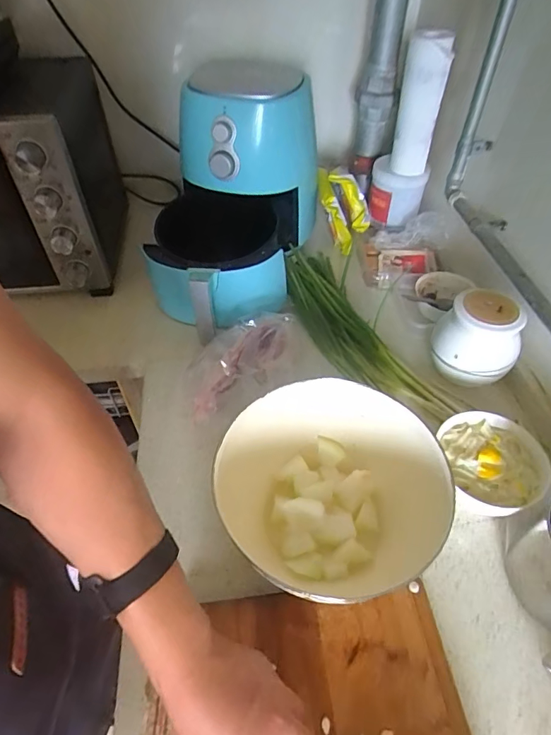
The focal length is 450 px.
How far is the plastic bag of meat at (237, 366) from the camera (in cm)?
71.4
